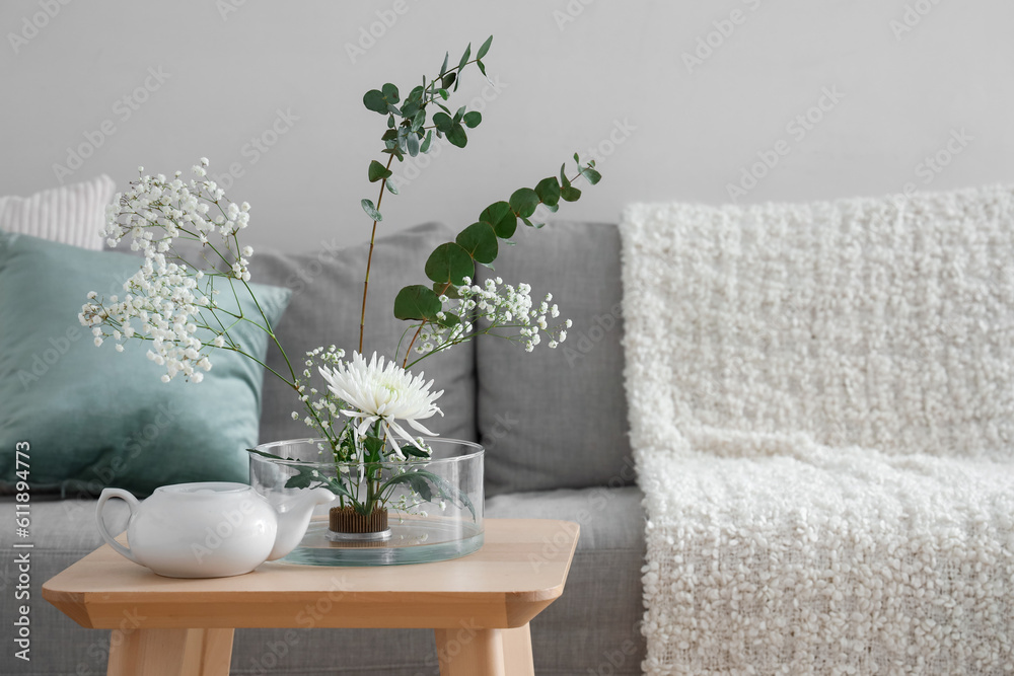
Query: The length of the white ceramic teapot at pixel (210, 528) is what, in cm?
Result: Approx. 21.3 centimeters.
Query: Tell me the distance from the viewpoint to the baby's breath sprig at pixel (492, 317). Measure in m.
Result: Approx. 1.178 meters.
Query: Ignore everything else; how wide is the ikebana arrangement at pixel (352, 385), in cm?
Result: Approx. 46.2 centimeters.
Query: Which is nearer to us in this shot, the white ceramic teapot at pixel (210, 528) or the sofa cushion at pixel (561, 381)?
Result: The white ceramic teapot.
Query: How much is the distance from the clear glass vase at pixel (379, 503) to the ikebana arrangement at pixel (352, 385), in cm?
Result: Approx. 12.0 centimeters.
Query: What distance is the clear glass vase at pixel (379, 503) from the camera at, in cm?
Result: Approx. 114.7 centimeters.
